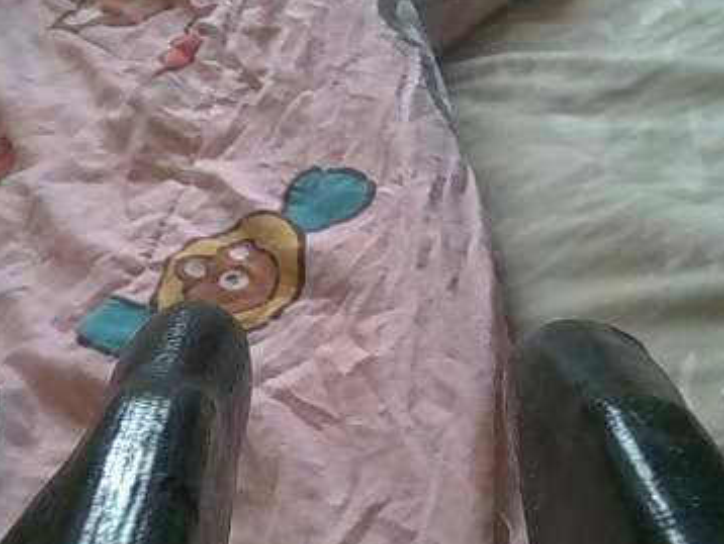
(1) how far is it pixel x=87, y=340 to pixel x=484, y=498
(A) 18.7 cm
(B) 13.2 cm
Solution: (A) 18.7 cm
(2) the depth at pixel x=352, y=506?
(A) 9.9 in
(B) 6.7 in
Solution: (A) 9.9 in
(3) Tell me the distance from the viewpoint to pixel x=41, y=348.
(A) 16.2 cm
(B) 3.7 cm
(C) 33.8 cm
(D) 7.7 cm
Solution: (C) 33.8 cm
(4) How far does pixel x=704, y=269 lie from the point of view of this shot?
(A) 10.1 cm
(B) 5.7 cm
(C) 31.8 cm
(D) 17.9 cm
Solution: (C) 31.8 cm
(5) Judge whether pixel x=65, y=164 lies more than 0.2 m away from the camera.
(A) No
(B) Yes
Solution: (B) Yes
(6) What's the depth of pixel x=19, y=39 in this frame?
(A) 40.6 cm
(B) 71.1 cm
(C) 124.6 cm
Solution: (B) 71.1 cm
